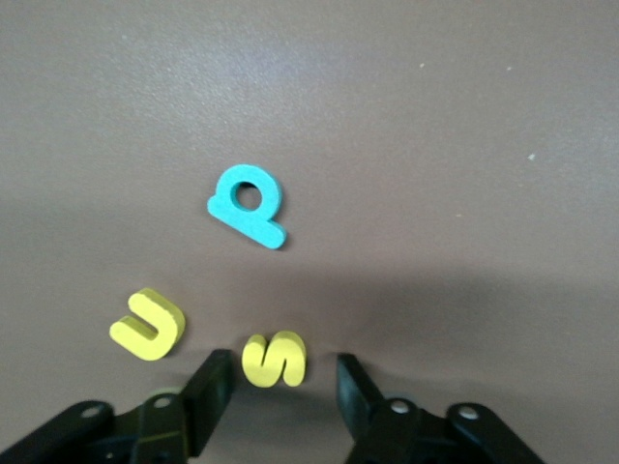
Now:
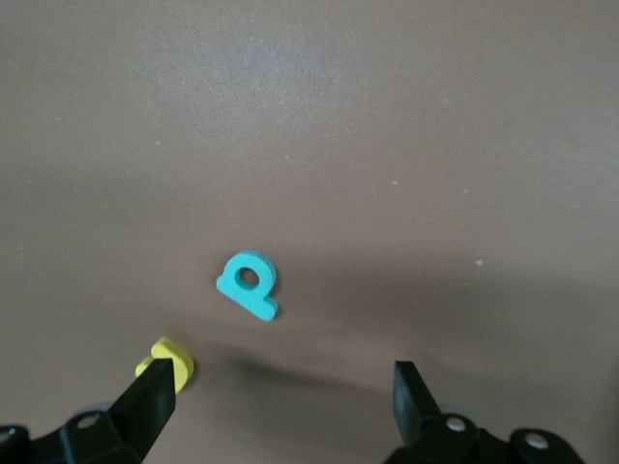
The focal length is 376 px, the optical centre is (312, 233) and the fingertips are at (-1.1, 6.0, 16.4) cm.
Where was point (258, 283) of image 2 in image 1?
[260, 202]
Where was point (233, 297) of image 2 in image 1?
[230, 221]
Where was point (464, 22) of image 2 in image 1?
out of view
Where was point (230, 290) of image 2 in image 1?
[226, 213]
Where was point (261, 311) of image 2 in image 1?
[266, 237]
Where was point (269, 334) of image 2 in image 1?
[277, 270]
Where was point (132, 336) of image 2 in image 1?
[105, 289]
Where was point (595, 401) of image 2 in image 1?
out of view
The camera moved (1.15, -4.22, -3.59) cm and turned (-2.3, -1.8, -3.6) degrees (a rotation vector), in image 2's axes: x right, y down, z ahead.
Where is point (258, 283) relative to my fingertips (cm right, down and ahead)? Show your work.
Match in image 1: (260, 202)
Lens distortion: small
Corrected for the turn = (260, 202) rotated by (2.3, 1.8, 3.6) degrees = (274, 184)
Shift in y = 184 - 283 = -99 px
Pixels from centre = 184 - 233 = -49 px
Depth = (focal length * move down - pixels from centre * move ahead) / shift = (376 * (-4.22) - (-49) * (-3.59)) / (-99) = (-1586.72 - 175.91) / (-99) = -1762.63 / (-99) = 17.8 cm
Right of the camera = (x - centre x) * depth / focal length = (258 - 312) * 17.8 / 376 = -2.6 cm
Down from the camera = (y - centre y) * depth / focal length = (283 - 233) * 17.8 / 376 = 2.4 cm
Offset = (right, down, depth) - fingertips = (-2.6, 2.4, 17.8) - (-1.1, 6.0, 16.4) = (-1.5, -3.6, 1.4) cm
Between the fingers? no
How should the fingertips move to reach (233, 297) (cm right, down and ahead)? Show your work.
Match in image 1: (230, 221)
Lens distortion: small
Corrected for the turn = (230, 221) rotated by (2.3, 1.8, 3.6) degrees = (243, 201)
Shift in y = 201 - 297 = -96 px
Pixels from centre = 201 - 233 = -32 px
Depth = (focal length * move down - pixels from centre * move ahead) / shift = (376 * (-4.22) - (-32) * (-3.59)) / (-96) = (-1586.72 - 114.88) / (-96) = -1701.6 / (-96) = 17.7 cm
Right of the camera = (x - centre x) * depth / focal length = (233 - 312) * 17.7 / 376 = -3.7 cm
Down from the camera = (y - centre y) * depth / focal length = (297 - 233) * 17.7 / 376 = 3.0 cm
Offset = (right, down, depth) - fingertips = (-3.7, 3.0, 17.7) - (-1.1, 6.0, 16.4) = (-2.6, -3.0, 1.3) cm
Between the fingers? no
